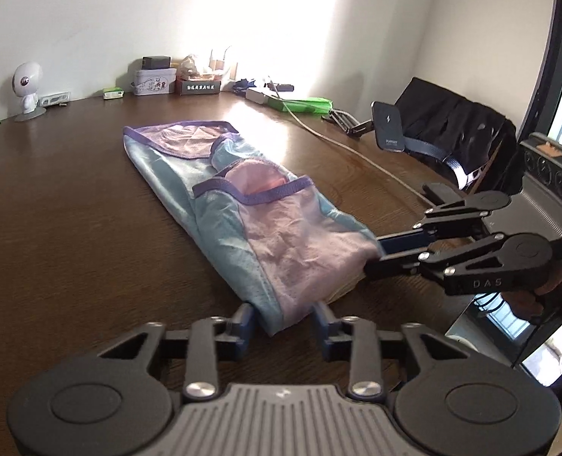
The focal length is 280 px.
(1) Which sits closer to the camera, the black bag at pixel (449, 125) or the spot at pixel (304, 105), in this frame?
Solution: The spot at pixel (304, 105) sits closer.
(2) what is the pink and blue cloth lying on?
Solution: on the brown table
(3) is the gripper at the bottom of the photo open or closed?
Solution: it's open, with a gap between its two jaws.
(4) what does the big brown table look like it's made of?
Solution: it looks like it's made of dark wood.
